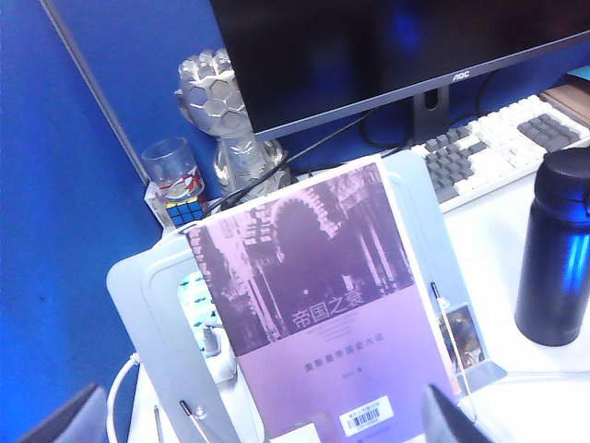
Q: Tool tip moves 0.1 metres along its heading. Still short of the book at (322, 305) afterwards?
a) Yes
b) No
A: a) Yes
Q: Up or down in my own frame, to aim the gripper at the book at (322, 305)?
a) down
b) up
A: a) down
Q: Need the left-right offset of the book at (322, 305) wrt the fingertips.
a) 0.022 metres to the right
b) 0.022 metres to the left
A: a) 0.022 metres to the right
